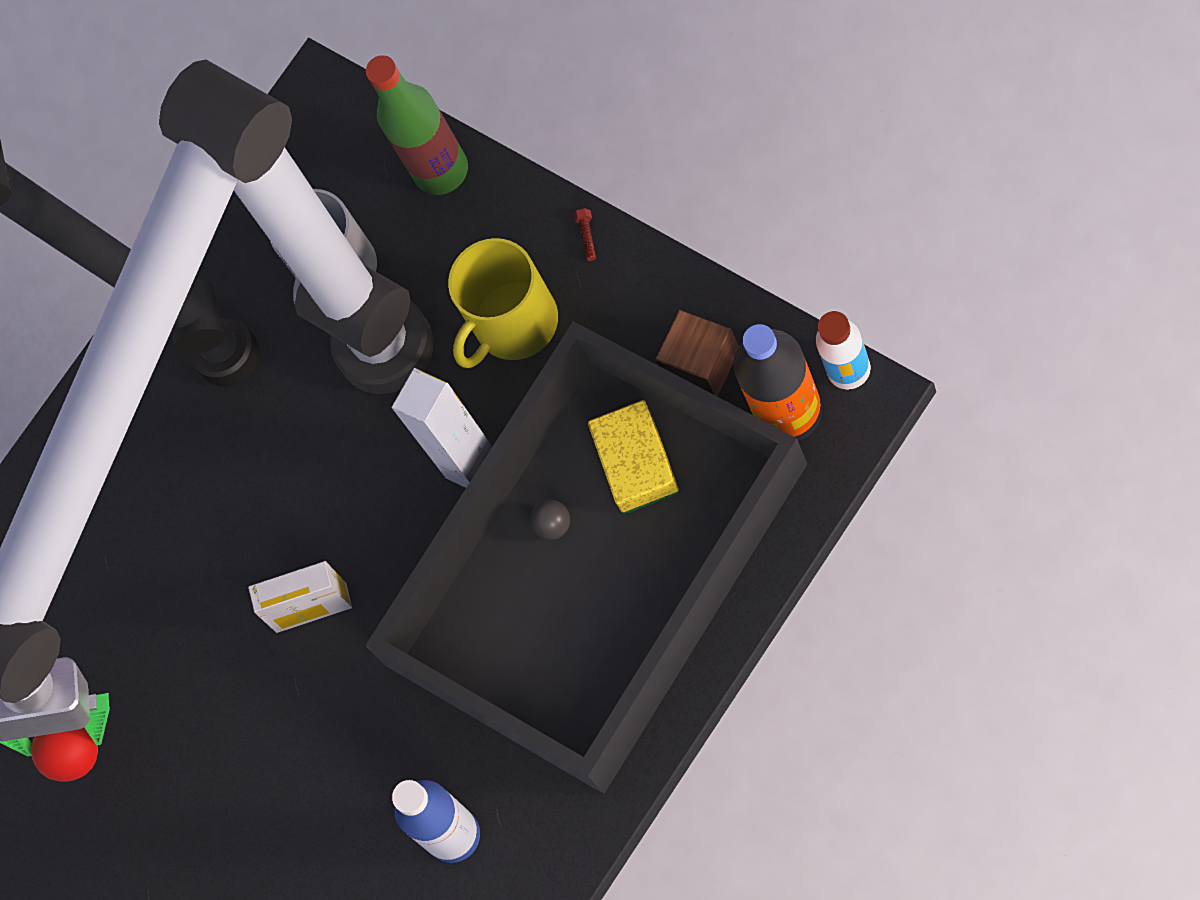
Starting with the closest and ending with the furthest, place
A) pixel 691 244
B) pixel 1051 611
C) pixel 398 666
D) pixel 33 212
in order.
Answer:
pixel 33 212 < pixel 398 666 < pixel 1051 611 < pixel 691 244

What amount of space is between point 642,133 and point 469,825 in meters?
1.318

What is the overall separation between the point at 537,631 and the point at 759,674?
73.7 cm

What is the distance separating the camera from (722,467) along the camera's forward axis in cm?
294.0

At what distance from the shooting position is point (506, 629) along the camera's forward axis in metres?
2.929

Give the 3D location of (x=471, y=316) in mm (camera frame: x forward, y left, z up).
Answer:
(2933, 126, 131)

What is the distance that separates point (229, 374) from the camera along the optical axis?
3.054 metres

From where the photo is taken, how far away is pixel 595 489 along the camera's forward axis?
2.960m

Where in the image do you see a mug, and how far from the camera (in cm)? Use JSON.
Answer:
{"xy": [501, 302], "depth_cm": 304.8}

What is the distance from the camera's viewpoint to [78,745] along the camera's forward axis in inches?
113.13

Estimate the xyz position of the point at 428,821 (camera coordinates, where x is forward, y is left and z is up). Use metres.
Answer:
(2.744, 0.158, -0.342)

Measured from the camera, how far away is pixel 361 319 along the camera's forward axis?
289.9 cm

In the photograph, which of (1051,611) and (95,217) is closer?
(1051,611)

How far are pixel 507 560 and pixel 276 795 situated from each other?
12.71 inches

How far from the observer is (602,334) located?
118.81 inches

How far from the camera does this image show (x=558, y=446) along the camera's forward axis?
2.983 metres

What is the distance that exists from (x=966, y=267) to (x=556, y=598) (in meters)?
1.015

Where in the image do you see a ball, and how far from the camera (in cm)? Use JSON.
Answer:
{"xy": [550, 519], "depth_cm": 291.7}

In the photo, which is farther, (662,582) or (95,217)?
(95,217)
